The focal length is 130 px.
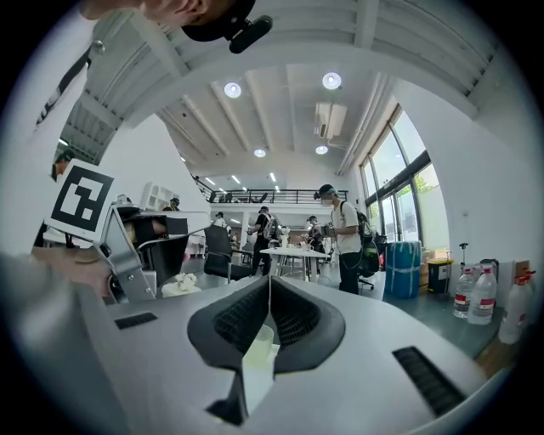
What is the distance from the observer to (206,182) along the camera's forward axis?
7.544m

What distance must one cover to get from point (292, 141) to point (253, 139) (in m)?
2.079

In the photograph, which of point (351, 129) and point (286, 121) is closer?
point (351, 129)

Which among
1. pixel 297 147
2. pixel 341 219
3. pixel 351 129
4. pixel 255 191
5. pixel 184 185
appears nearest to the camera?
pixel 341 219

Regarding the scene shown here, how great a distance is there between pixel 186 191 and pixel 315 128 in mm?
5191

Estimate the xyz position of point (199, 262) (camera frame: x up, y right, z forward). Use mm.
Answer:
(-1394, -2089, 3281)

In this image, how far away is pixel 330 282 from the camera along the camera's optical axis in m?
2.631

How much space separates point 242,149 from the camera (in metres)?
6.979

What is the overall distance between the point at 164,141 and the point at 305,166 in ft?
19.250

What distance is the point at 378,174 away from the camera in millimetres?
3532

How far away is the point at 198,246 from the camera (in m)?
3.994

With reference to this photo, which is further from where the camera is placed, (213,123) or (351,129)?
(213,123)

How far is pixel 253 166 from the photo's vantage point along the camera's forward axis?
22.096 feet

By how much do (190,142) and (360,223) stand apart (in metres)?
7.901

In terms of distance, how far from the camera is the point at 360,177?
4528 mm

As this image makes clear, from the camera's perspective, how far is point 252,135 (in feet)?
19.719

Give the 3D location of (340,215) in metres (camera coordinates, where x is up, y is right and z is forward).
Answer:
(-0.009, 0.819, 1.429)

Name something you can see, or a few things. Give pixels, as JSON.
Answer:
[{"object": "cup", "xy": [260, 340]}]
